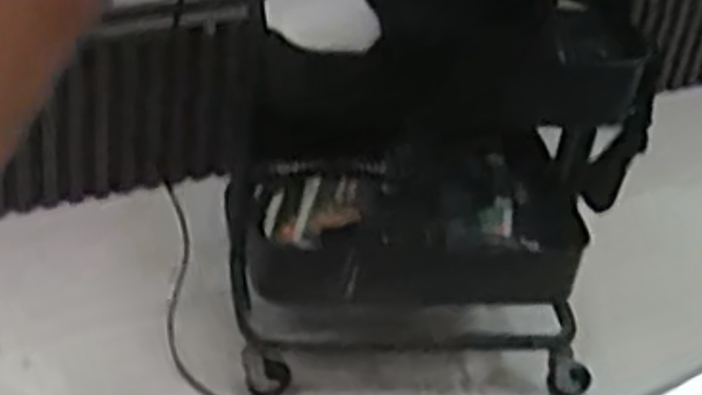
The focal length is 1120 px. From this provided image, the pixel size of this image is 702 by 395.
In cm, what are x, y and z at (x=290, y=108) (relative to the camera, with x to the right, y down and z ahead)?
(-9.8, -14.5, 182.5)

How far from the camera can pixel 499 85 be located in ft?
5.30

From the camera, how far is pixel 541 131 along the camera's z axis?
1.59 m

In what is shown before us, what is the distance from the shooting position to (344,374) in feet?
5.21

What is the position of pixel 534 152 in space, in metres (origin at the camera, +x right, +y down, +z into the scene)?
(0.258, -0.064, 1.603)

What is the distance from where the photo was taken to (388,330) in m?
1.62

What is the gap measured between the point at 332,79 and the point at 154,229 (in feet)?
1.32

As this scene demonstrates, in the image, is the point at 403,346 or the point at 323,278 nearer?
the point at 323,278

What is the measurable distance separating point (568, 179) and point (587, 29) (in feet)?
0.81

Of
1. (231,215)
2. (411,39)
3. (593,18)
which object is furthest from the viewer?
(411,39)

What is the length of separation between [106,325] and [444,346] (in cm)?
46.9

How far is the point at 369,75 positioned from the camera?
5.711 ft

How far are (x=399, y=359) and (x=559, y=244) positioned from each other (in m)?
0.28

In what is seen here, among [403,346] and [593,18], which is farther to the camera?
[403,346]

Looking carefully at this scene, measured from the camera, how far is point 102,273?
1.50 m

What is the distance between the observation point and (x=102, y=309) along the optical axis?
1.48 meters

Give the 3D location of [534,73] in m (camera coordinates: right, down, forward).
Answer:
(0.260, -0.177, 1.610)

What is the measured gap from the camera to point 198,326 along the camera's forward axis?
147.9 cm

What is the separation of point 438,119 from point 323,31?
50.5 cm

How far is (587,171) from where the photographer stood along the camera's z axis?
1542 millimetres

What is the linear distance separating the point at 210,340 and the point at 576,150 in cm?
55.1

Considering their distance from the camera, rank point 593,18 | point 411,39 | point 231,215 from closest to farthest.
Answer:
point 593,18, point 231,215, point 411,39
